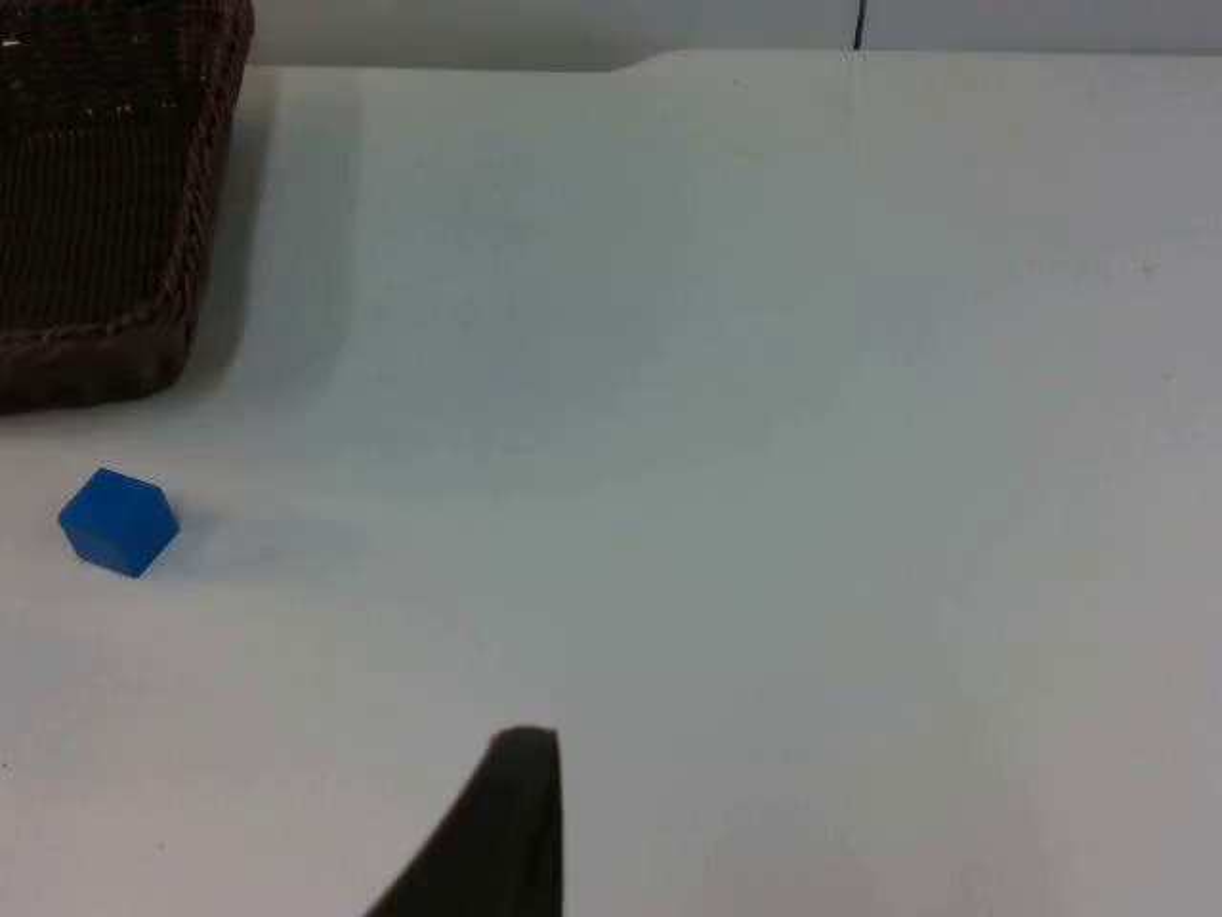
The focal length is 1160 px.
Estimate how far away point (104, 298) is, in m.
0.576
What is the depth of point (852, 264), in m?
0.595
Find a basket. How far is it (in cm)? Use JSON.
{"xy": [117, 86], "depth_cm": 67.1}
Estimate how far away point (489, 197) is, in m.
0.637
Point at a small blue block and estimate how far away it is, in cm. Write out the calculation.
Location: (121, 524)
Edges: (82, 489), (157, 555)
Apparent size = √((157 - 82)² + (555 - 489)²) = 100 px
Actual size ≈ 3.9 cm
Depth = focal length · actual size / apparent size = 1160 · 3.9 / 100 = 45.2 cm
